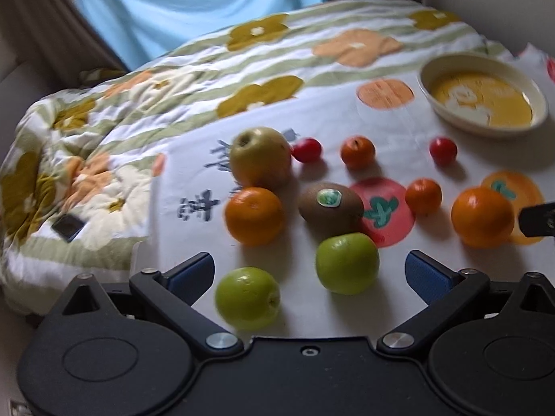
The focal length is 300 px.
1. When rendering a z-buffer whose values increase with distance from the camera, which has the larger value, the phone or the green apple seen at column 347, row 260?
the phone
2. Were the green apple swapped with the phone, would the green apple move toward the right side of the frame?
no
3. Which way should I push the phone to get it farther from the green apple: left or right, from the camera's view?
left
